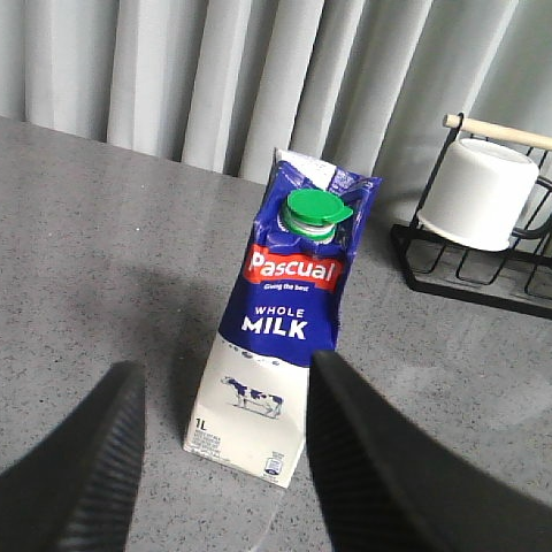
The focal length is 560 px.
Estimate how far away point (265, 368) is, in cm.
31.8
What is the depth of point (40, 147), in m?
0.71
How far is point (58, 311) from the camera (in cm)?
46.9
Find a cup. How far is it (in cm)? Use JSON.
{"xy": [485, 178], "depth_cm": 52.9}
